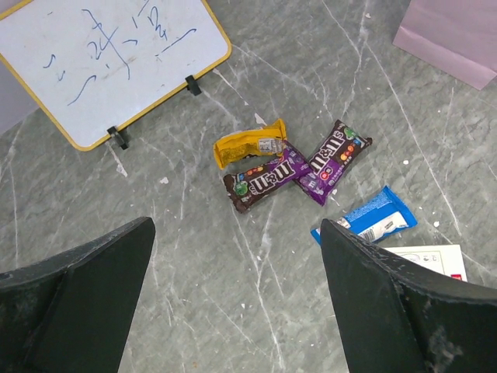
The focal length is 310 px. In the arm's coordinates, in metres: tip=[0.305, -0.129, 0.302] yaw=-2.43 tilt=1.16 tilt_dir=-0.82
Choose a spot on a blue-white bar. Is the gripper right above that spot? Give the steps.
Blue-white bar: at (371, 220)
Going straight down, the gripper lands at: (273, 261)
Error right in the picture ≈ 0.130 m
Error up in the picture ≈ 0.049 m
Picture right, in the arm's axes = (cos(yaw), sin(yaw)) = (cos(-2.43), sin(-2.43)) = (-0.757, -0.653)
Picture up, in the arm's axes = (-sin(yaw), cos(yaw)) = (0.653, -0.757)
Move = error right × picture right + error up × picture up = 0.130 × (-0.757, -0.653) + 0.049 × (0.653, -0.757) = (-0.066, -0.122) m
Goal = tip + move = (0.305, -0.129) + (-0.066, -0.122) = (0.239, -0.251) m
Length of the move = √((-0.066)² + (-0.122)²) = 0.139 m
Lined up (within 0.02 m)? 0.139 ≥ 0.02, so no
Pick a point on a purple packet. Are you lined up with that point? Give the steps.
Purple packet: at (334, 159)
Going straight down, the gripper lands at: (273, 261)
Error right in the picture ≈ 0.088 m
Error up in the picture ≈ 0.136 m
Picture right, in the arm's axes = (cos(yaw), sin(yaw)) = (cos(-2.43), sin(-2.43)) = (-0.757, -0.653)
Picture up, in the arm's axes = (-sin(yaw), cos(yaw)) = (0.653, -0.757)
Move = error right × picture right + error up × picture up = 0.088 × (-0.757, -0.653) + 0.136 × (0.653, -0.757) = (0.022, -0.160) m
Goal = tip + move = (0.305, -0.129) + (0.022, -0.160) = (0.327, -0.289) m
Length of the move = √(0.022² + (-0.160)²) = 0.162 m
Lined up (within 0.02 m)? 0.162 ≥ 0.02, so no
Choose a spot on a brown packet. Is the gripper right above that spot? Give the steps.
Brown packet: at (264, 179)
Going straight down, the gripper lands at: (273, 261)
Error right in the picture ≈ -0.010 m
Error up in the picture ≈ 0.110 m
Picture right, in the arm's axes = (cos(yaw), sin(yaw)) = (cos(-2.43), sin(-2.43)) = (-0.757, -0.653)
Picture up, in the arm's axes = (-sin(yaw), cos(yaw)) = (0.653, -0.757)
Move = error right × picture right + error up × picture up = -0.010 × (-0.757, -0.653) + 0.110 × (0.653, -0.757) = (0.079, -0.077) m
Goal = tip + move = (0.305, -0.129) + (0.079, -0.077) = (0.384, -0.206) m
Length of the move = √(0.079² + (-0.077)²) = 0.110 m
Lined up (within 0.02 m)? 0.110 ≥ 0.02, so no
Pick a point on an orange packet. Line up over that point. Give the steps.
Orange packet: at (248, 143)
Going straight down, the gripper lands at: (273, 261)
Error right in the picture ≈ -0.031 m
Error up in the picture ≈ 0.161 m
Picture right, in the arm's axes = (cos(yaw), sin(yaw)) = (cos(-2.43), sin(-2.43)) = (-0.757, -0.653)
Picture up, in the arm's axes = (-sin(yaw), cos(yaw)) = (0.653, -0.757)
Move = error right × picture right + error up × picture up = -0.031 × (-0.757, -0.653) + 0.161 × (0.653, -0.757) = (0.129, -0.102) m
Goal = tip + move = (0.305, -0.129) + (0.129, -0.102) = (0.434, -0.231) m
Length of the move = √(0.129² + (-0.102)²) = 0.164 m
Lined up before the move (within 0.02 m)? 0.164 ≥ 0.02, so no
